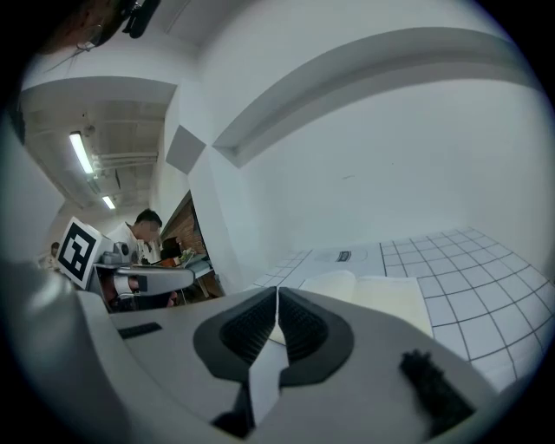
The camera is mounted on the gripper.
between the point at [196, 291] and the point at [262, 277] which is further from camera
Answer in JSON.
=> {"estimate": "point at [196, 291]"}
Measure the straight-line distance from the point at [262, 277] to the point at [398, 197]. In millimeters, please. Answer in JSON.
=> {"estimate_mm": 583}
Estimate the real-world distance between the point at [207, 289] and the point at [251, 270]. In millimeters, please. Answer in JSON.
=> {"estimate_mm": 1578}
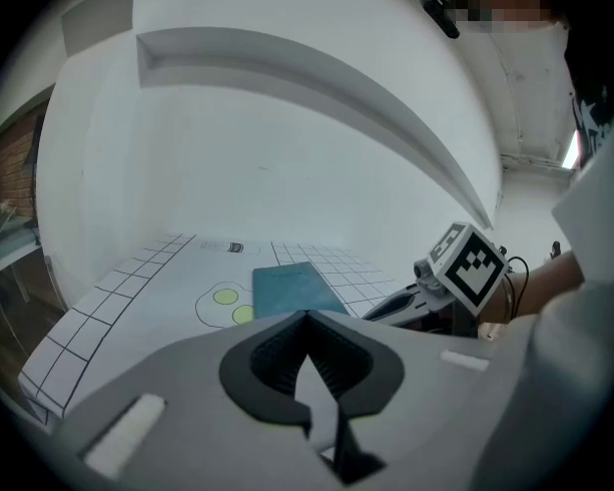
between the point at [444, 209] and the point at [312, 254] which is further from camera
Answer in JSON.
=> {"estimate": "point at [444, 209]"}
Measure the straight-line distance from the point at [312, 254] to the point at [351, 129]. In millimeters, please. Answer in JSON.
=> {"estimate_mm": 575}
Estimate the real-world distance between the point at [218, 339] and the point at [444, 209]. In millimeters, please. Answer in JSON.
=> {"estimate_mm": 1624}
